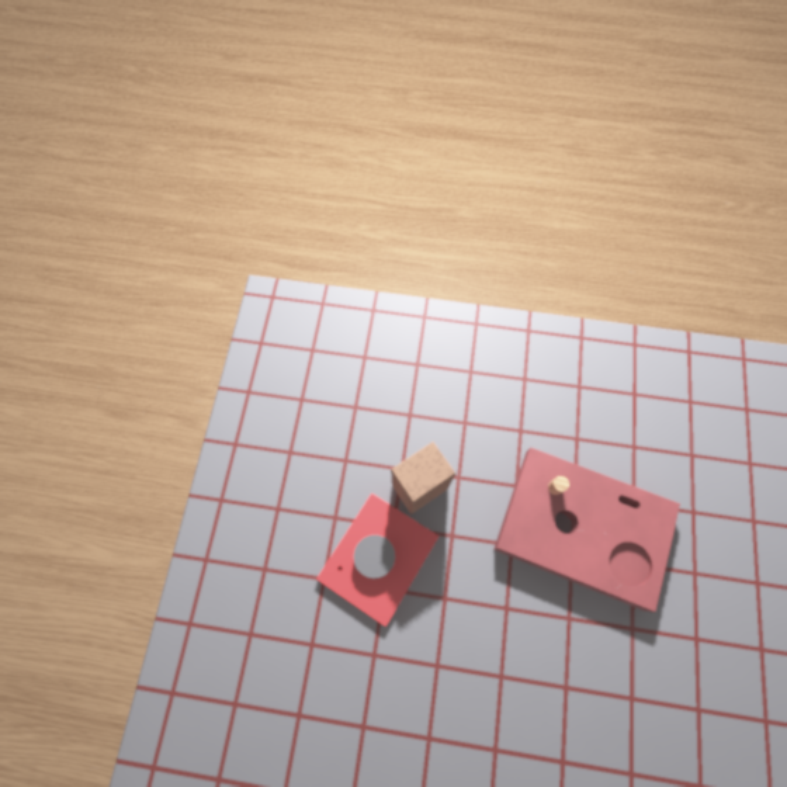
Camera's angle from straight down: 20 deg
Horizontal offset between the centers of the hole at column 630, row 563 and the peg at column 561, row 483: 9 cm
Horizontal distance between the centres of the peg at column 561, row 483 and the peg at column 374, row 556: 18 cm
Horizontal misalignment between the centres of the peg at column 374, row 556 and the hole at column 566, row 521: 18 cm
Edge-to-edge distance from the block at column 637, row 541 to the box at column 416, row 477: 6 cm
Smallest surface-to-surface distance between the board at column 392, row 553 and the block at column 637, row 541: 5 cm
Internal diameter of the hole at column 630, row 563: 4 cm
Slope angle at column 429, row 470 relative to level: 0 deg
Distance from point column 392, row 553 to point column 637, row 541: 23 cm
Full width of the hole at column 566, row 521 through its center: 2 cm
